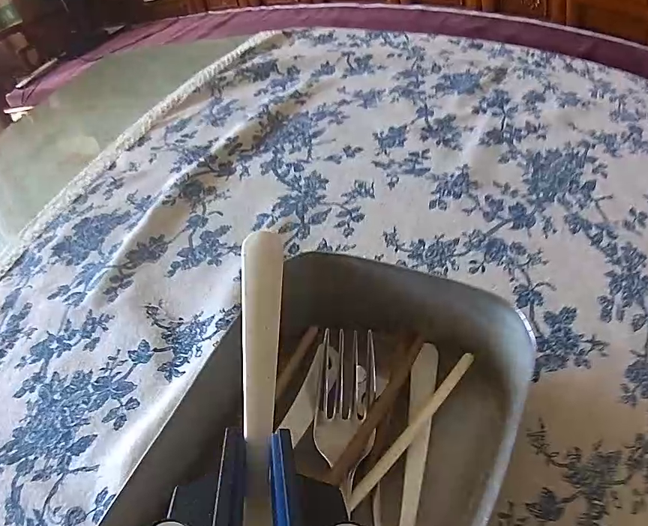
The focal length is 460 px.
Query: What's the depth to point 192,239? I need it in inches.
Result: Looks like 12.7 inches.
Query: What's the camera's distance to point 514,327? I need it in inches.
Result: Looks like 7.0 inches.
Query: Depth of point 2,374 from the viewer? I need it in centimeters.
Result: 25.6 centimeters from the camera.
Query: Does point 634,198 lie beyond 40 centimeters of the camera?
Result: No
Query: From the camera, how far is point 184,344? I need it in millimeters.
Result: Maybe 256 millimeters.
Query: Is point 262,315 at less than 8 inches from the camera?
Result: Yes
